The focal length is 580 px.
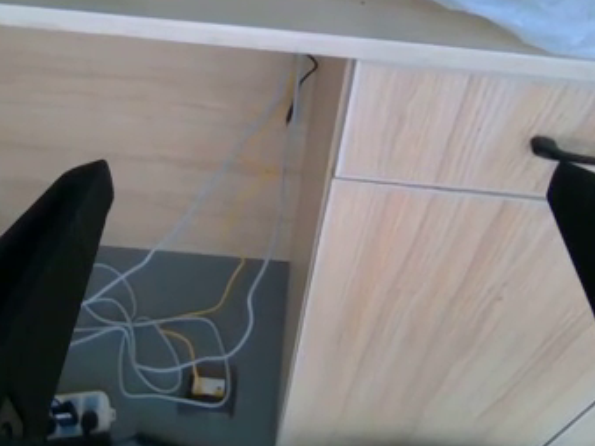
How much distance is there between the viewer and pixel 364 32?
42.2 centimetres

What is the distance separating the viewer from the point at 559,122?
0.47 metres

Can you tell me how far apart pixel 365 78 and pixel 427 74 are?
47 millimetres

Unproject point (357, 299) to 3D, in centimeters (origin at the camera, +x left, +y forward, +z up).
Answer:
(-7.0, 68.2, -8.9)

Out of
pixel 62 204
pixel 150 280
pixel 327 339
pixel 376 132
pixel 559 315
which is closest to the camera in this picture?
pixel 62 204

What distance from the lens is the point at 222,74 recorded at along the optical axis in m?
1.02

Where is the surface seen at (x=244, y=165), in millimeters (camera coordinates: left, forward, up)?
(107, 1192, 117)

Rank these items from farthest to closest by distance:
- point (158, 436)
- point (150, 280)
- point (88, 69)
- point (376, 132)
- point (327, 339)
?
point (150, 280) > point (158, 436) > point (88, 69) > point (327, 339) > point (376, 132)

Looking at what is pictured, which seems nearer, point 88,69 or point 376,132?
point 376,132

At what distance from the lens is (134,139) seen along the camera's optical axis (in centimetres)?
115.6

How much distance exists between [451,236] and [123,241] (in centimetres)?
101.8

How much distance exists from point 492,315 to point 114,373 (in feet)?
2.85

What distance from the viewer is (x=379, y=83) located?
0.45 m

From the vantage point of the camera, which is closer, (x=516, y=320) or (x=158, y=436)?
(x=516, y=320)

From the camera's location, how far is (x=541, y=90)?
44.8cm

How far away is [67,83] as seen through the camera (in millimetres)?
1061

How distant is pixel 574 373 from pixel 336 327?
33.9 centimetres

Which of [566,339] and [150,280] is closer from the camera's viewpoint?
[566,339]

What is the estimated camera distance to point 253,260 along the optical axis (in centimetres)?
142.9

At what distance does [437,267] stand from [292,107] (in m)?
0.52

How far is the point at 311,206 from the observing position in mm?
689

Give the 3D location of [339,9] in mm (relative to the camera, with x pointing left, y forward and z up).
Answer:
(-33, 442, 165)

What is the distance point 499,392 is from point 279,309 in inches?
23.86
